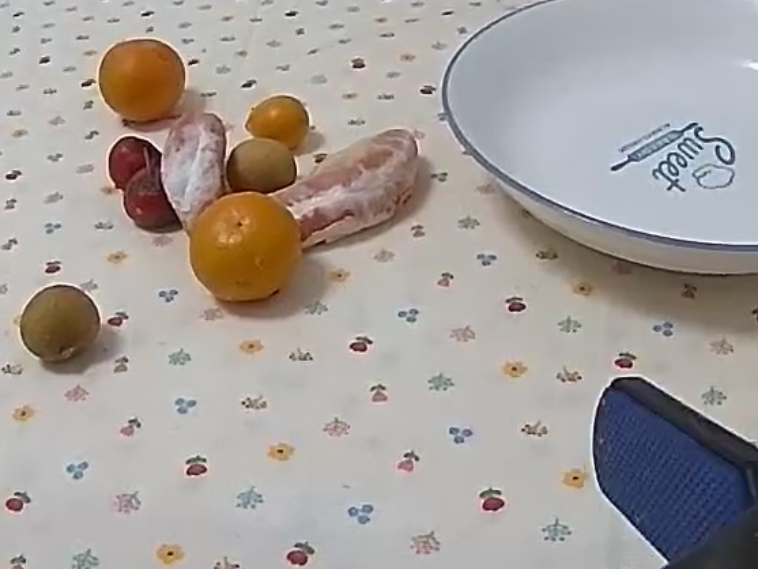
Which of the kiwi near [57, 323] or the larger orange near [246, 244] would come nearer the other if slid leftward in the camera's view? The larger orange
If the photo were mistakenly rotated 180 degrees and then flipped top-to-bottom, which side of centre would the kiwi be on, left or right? Right
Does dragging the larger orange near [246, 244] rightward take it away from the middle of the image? No
